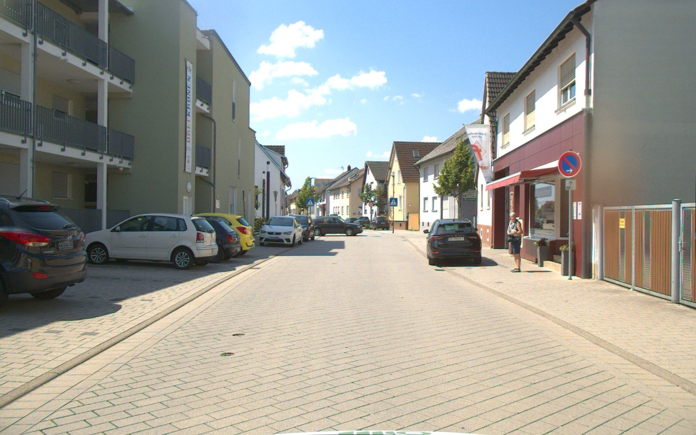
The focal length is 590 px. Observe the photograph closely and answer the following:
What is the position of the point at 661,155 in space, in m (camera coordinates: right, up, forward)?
(7.60, 1.38, 14.46)

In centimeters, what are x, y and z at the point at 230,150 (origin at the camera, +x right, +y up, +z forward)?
(-691, 340, 3276)

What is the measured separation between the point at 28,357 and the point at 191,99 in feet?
69.8

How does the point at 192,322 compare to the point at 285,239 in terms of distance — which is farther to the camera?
the point at 285,239

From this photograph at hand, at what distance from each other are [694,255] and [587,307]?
198 cm

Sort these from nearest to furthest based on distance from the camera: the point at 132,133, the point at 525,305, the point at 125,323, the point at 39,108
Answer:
the point at 125,323 → the point at 525,305 → the point at 39,108 → the point at 132,133

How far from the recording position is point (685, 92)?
568 inches

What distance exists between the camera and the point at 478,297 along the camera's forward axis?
11440mm

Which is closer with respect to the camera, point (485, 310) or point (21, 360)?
point (21, 360)

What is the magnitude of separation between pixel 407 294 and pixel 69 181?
18648 millimetres

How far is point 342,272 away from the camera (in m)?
15.9

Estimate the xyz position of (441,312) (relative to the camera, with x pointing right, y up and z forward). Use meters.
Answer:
(1.38, -1.48, 9.23)

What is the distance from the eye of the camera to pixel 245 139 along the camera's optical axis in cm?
3620

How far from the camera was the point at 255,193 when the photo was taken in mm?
42786

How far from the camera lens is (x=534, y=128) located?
20916mm

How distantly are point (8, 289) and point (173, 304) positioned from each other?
97.1 inches

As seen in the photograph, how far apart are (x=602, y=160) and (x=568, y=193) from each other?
10.3 feet

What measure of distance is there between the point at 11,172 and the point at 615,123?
735 inches

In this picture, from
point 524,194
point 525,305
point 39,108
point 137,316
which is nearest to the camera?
point 137,316

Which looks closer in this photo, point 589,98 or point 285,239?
point 589,98

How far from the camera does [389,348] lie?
6.65 metres

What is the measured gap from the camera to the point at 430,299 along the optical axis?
10840mm

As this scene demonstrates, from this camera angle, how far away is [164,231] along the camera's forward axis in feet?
53.3
